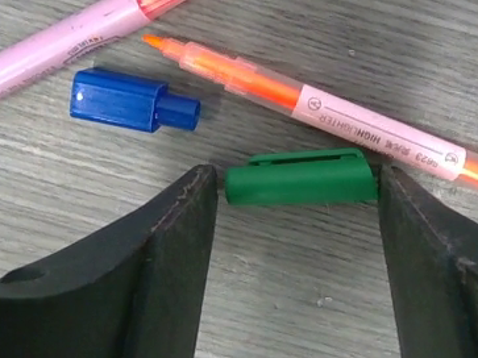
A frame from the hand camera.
The distance from the camera to the pink pen near [141, 3] comes out to 0.13 m.
The actual length of the blue cap near [106, 98] is close to 0.03 m.
The length of the green cap near [331, 177] is about 0.04 m.
From the viewpoint of this photo, the green cap near [331, 177] is 0.14 m away.
